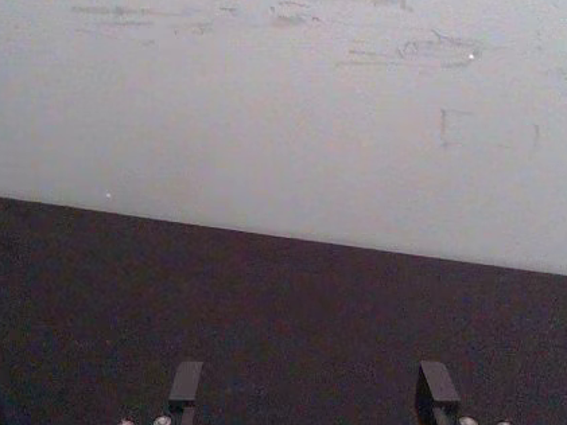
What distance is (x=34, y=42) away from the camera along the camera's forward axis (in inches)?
15.11

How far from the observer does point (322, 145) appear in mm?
387

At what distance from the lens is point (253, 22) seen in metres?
0.352

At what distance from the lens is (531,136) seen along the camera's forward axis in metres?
0.358

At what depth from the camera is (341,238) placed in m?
0.422

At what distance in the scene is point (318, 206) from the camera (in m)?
0.412

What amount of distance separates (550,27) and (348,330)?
0.225 m

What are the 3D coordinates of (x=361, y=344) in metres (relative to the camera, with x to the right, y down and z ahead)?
(0.047, 0.080, 0.320)

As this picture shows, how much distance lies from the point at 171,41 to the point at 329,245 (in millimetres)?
189

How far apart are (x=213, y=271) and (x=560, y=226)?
25.5 centimetres

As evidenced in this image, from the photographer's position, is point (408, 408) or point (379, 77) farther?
point (379, 77)

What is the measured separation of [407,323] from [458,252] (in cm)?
10.0

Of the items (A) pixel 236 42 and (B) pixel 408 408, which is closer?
(B) pixel 408 408

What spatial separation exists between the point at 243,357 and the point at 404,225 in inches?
6.73

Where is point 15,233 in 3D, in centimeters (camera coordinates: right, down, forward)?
(-20.1, 1.6, 39.7)

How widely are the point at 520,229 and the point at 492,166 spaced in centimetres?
5.8

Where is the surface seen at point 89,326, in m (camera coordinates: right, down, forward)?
(-0.117, 0.069, 0.320)

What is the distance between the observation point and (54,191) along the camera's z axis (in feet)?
1.462

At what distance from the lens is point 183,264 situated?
38.0 centimetres

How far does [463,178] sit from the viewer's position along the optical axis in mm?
381
